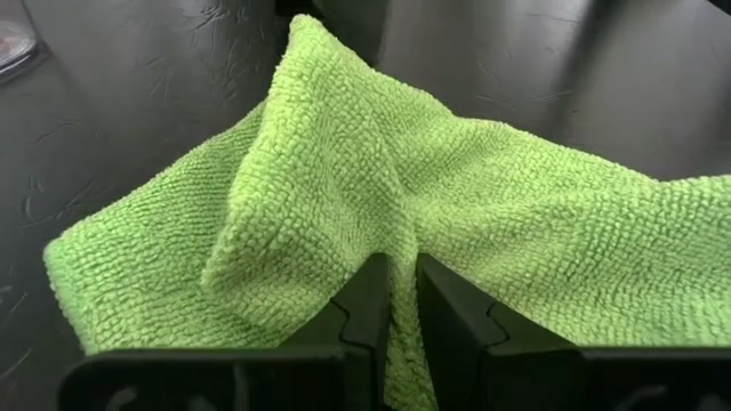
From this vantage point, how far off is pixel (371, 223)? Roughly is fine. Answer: 5 inches.
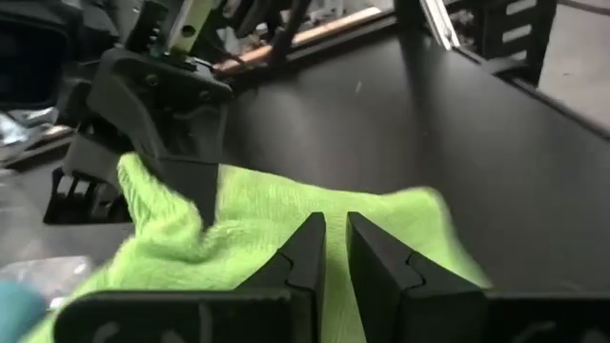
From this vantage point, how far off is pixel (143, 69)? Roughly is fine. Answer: 6 inches.
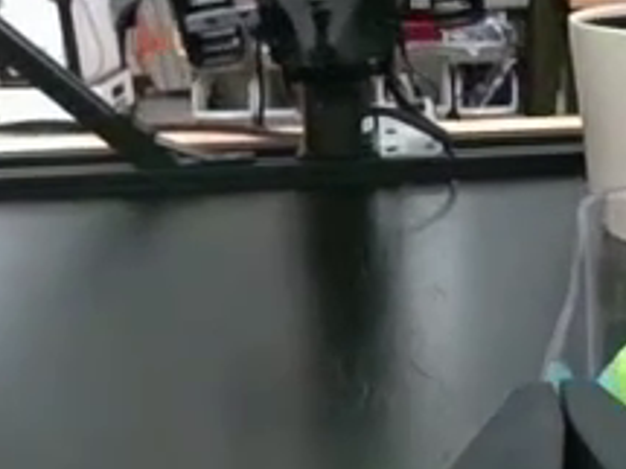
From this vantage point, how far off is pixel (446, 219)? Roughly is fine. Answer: 26 inches.
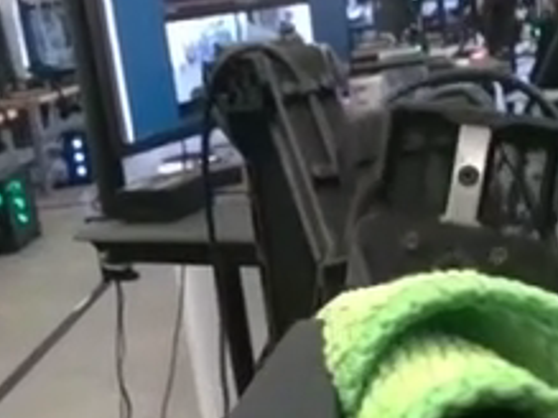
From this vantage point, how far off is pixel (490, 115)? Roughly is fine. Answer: 10 inches.
